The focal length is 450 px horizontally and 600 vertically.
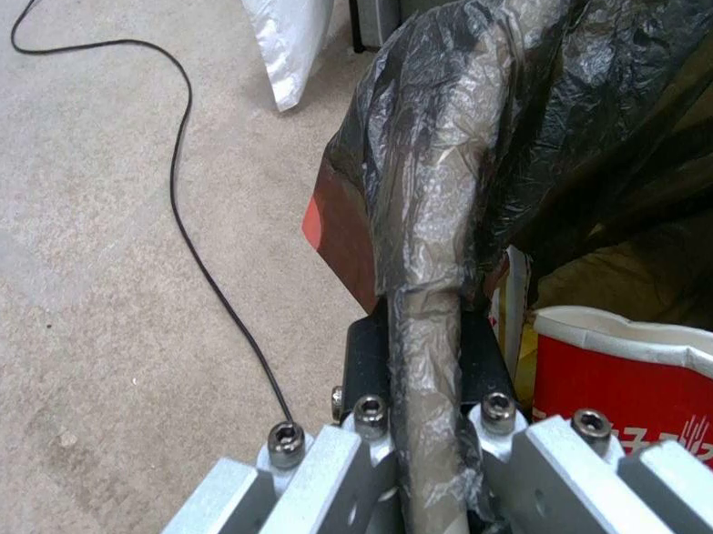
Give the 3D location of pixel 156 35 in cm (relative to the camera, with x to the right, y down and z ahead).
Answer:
(-48.9, -42.6, 110.2)

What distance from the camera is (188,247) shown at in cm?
71.5

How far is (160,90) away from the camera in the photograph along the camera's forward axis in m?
0.966

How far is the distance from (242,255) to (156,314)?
0.138m

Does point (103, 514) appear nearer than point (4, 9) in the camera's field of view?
Yes

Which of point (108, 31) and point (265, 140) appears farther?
point (108, 31)

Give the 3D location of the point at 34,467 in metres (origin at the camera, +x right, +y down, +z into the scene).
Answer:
(-0.394, 0.184, 0.553)

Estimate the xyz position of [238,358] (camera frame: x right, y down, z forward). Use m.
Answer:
(-0.158, 0.092, 0.600)

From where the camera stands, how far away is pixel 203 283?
0.675m

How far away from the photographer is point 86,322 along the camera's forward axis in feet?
2.169

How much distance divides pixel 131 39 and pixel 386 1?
0.644 metres

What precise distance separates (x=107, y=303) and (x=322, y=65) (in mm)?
545

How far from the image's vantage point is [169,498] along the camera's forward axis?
1.686 feet

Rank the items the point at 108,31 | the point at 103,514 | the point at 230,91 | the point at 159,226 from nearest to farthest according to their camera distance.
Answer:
the point at 103,514
the point at 159,226
the point at 230,91
the point at 108,31

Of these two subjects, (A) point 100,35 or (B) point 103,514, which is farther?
(A) point 100,35

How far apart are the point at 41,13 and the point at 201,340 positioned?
3.492 feet

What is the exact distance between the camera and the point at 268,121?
867mm

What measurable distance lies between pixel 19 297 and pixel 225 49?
1.874 ft

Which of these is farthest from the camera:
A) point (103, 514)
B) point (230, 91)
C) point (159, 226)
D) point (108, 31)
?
point (108, 31)

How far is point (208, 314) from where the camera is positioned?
644mm

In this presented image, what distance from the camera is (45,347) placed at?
0.646 meters

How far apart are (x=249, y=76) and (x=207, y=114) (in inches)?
4.67

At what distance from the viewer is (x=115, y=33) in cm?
112.9
